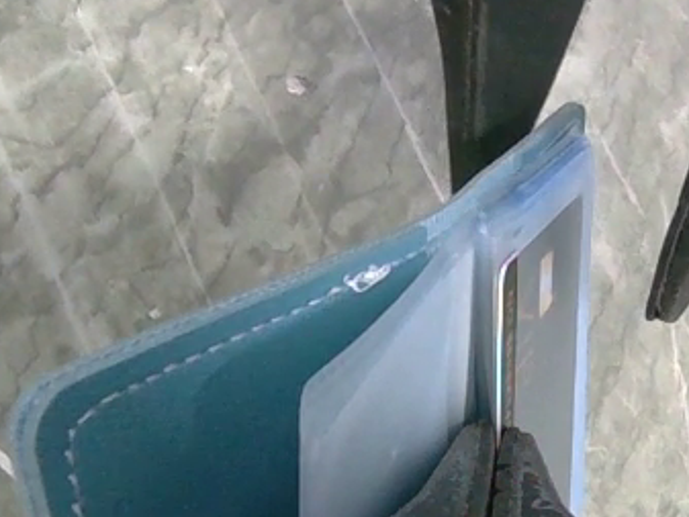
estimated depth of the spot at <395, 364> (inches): 4.7
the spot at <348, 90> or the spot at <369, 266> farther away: spot at <348, 90>
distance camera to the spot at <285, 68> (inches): 9.8
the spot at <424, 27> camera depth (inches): 10.9
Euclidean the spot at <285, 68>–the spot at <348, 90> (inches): 0.7
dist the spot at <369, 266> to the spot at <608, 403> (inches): 6.6
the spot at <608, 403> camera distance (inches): 10.3
